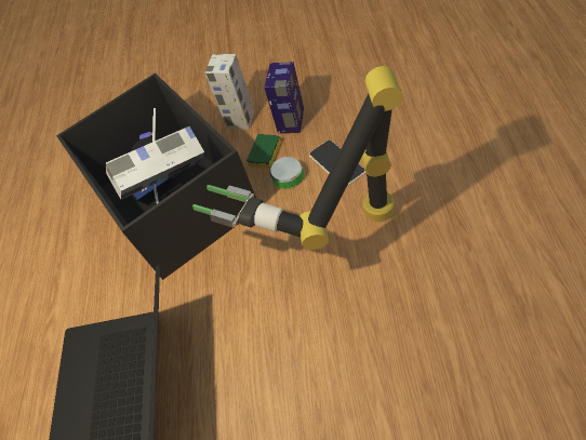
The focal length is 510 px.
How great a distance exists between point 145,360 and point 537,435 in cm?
77.5

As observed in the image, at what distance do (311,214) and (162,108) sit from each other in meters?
0.64

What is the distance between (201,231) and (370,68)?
71.7cm

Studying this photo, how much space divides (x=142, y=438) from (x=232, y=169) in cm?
59.0

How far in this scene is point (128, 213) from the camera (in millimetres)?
1353

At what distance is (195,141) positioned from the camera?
113.8 cm

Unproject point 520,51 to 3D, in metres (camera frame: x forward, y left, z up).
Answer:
(1.425, -0.629, 0.467)

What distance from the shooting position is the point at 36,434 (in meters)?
1.06

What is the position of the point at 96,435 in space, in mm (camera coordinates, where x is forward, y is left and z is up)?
(1021, 401, -439)

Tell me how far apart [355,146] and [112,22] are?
141.5 cm

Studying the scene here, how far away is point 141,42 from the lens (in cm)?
180.1

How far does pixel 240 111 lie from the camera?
1396mm

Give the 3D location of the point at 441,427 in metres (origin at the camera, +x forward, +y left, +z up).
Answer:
(0.933, -0.269, -0.376)

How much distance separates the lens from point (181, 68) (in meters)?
1.67

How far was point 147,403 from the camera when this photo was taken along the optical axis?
3.413 ft

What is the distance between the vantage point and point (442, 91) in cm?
139.5

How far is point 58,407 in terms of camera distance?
107.0 centimetres

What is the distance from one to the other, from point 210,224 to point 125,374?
0.38m
